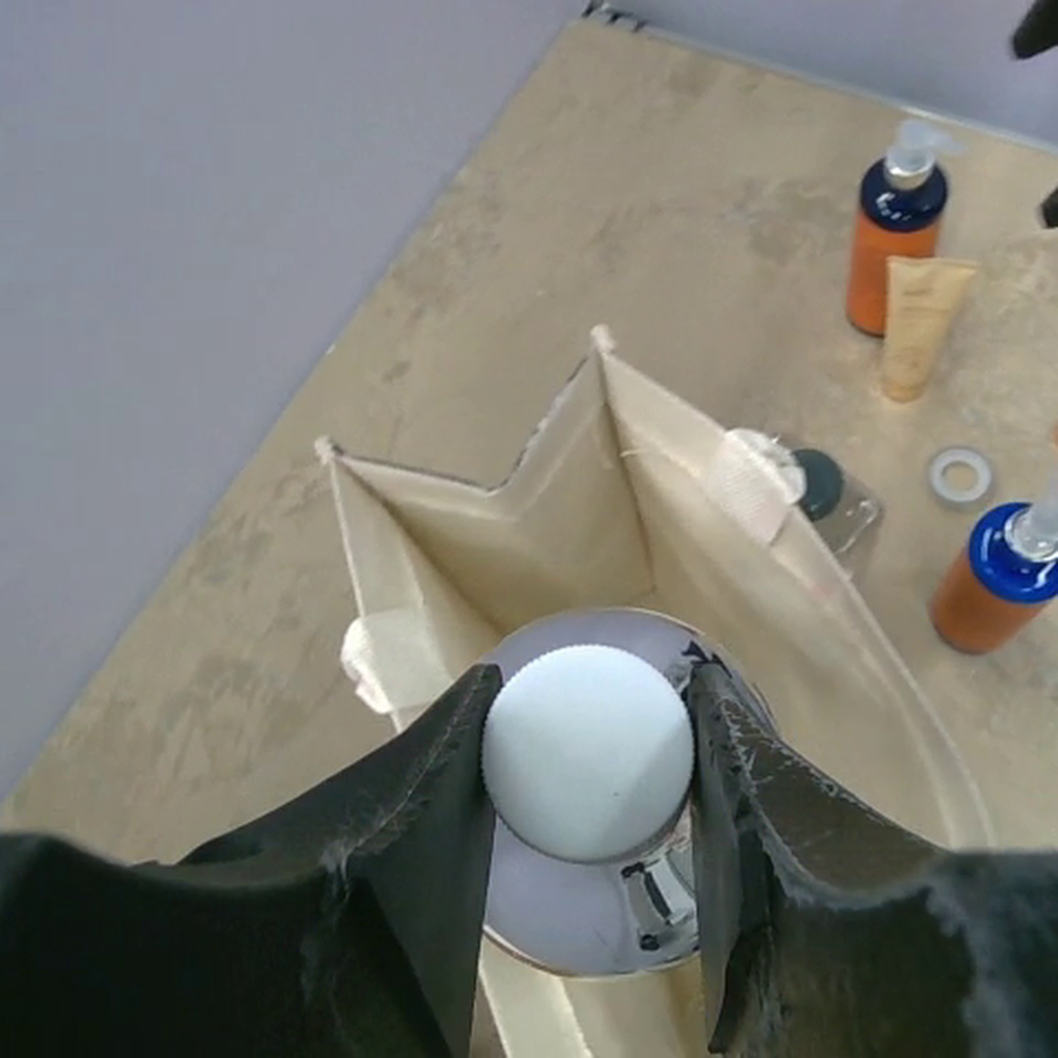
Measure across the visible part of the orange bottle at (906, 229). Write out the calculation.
True size ≈ 5.2 cm
Opposite edges: (857, 218), (936, 237)
Size in pixels = √((936 - 857)² + (237 - 218)²) = 81 px
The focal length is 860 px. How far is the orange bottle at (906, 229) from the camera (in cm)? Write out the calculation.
Depth = focal length × true size / size in pixels = 860 × 5.2 / 81 = 55.2 cm
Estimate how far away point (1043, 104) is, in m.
0.70
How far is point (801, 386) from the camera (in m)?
0.65
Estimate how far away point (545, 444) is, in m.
0.33
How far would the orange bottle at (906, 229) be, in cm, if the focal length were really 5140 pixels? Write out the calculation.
Depth = focal length × true size / size in pixels = 5140 × 5.2 / 81 = 330.0 cm
